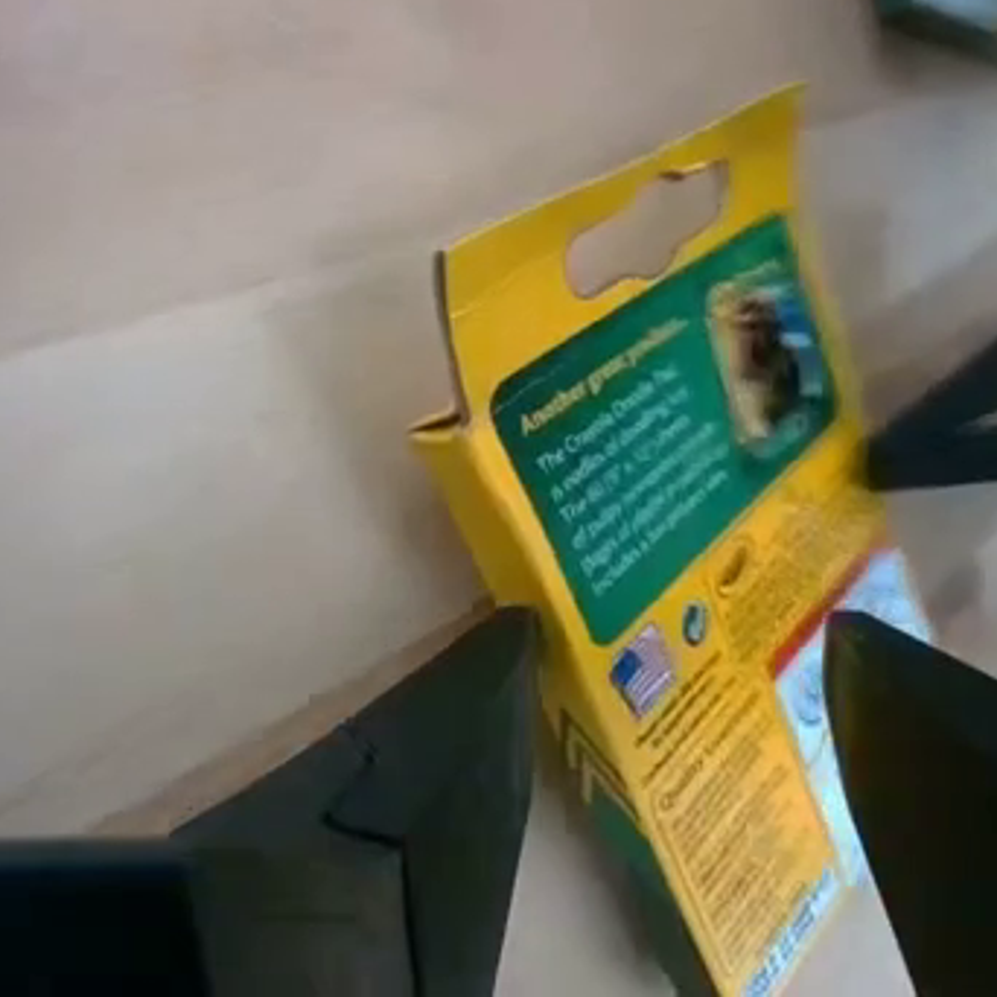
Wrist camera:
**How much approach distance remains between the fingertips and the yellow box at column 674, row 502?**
14 mm

